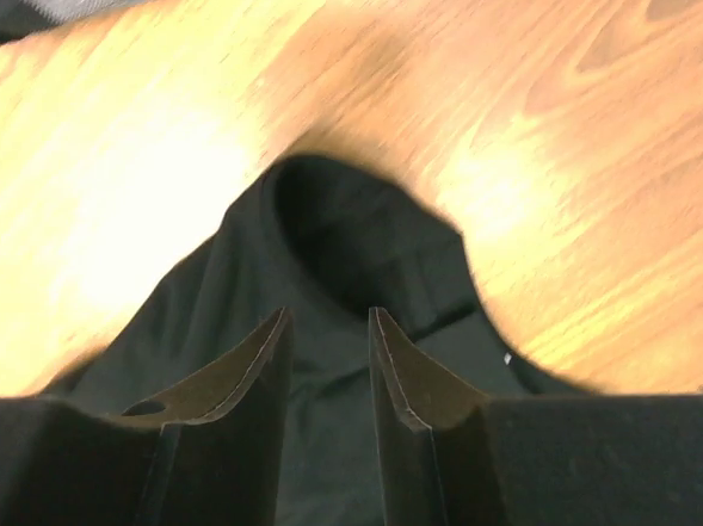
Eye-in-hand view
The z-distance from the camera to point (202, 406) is 7.5 centimeters.
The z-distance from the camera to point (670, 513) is 2.9 centimeters.
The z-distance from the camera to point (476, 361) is 22.1 centimeters.
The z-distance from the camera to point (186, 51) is 17.2 centimeters.
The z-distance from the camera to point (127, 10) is 16.6 centimeters.
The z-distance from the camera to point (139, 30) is 16.9 centimeters.
